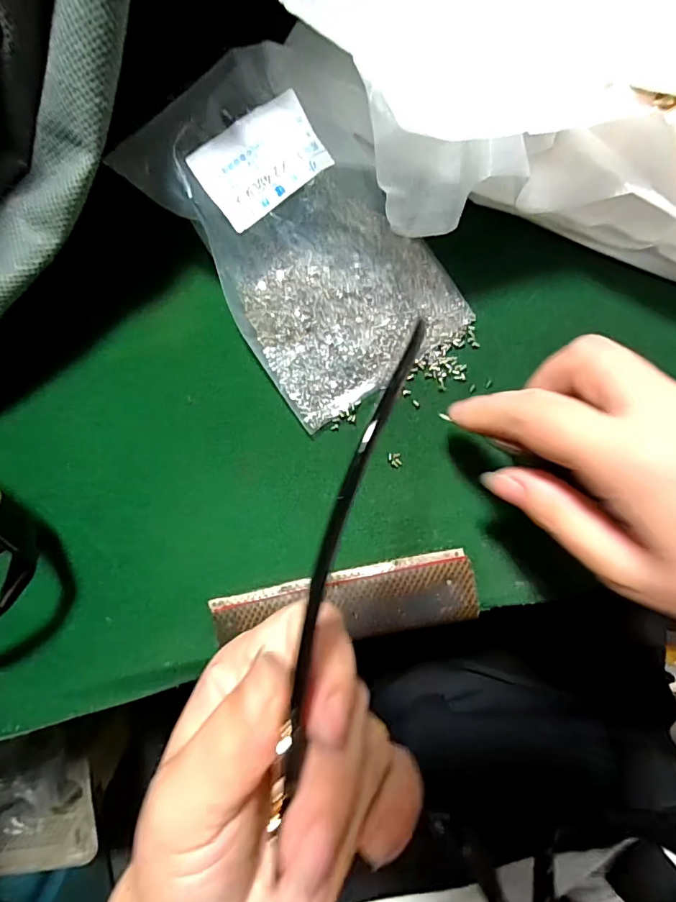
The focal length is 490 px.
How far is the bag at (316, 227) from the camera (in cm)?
19.9
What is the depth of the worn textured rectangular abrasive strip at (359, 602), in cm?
22.2
